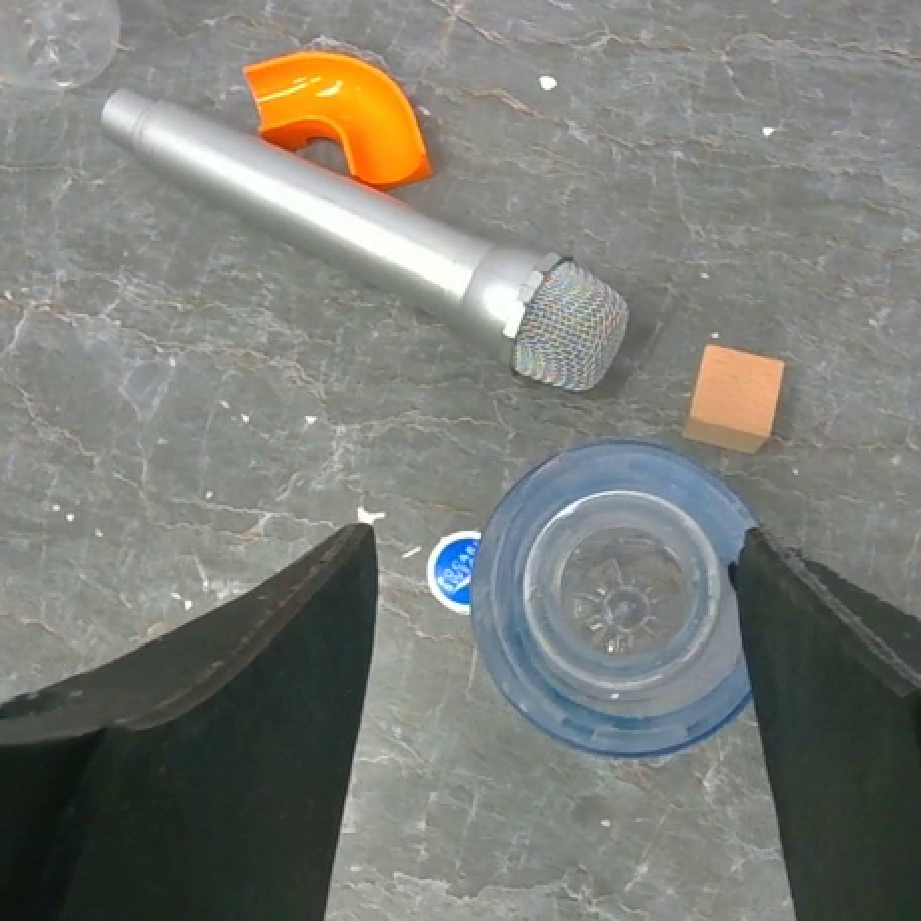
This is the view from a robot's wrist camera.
**Question:** Is the bottle at (29,5) beyond where the jaws end up after a 0.1 meters advance along their pointing direction?
[A] Yes
[B] No
**Answer:** A

**Question:** Whether the bottle at (29,5) is to the gripper's right.
[A] No
[B] Yes
**Answer:** A

